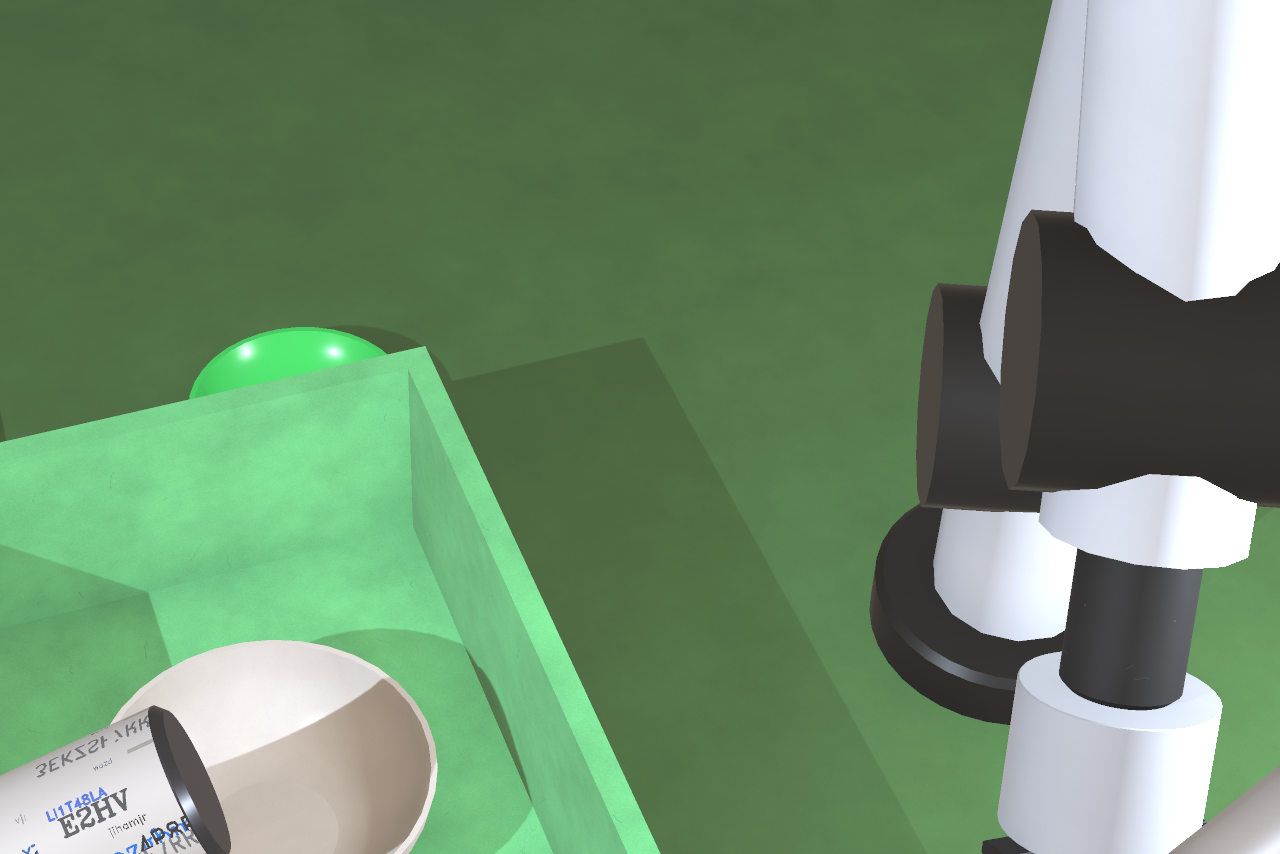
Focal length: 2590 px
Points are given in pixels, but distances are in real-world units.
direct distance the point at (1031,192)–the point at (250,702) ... 0.46 m
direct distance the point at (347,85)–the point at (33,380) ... 0.32 m
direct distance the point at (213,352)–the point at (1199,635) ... 0.57 m
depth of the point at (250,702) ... 1.26 m
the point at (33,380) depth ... 1.45 m
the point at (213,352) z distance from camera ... 1.47 m
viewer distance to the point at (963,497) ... 1.22 m
